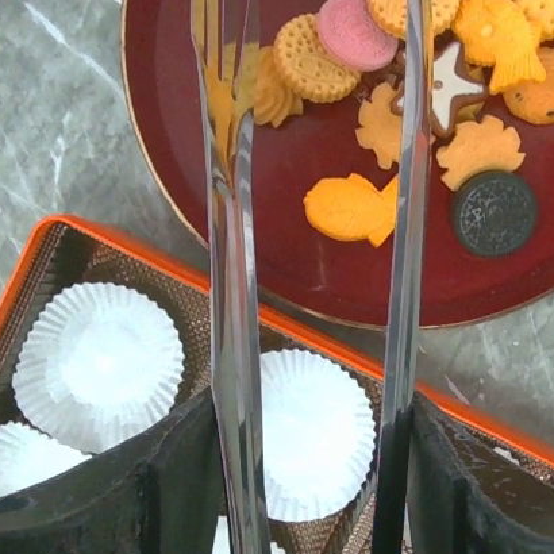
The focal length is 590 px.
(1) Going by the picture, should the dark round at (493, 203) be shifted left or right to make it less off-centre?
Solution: left
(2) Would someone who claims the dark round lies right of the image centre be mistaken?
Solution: no
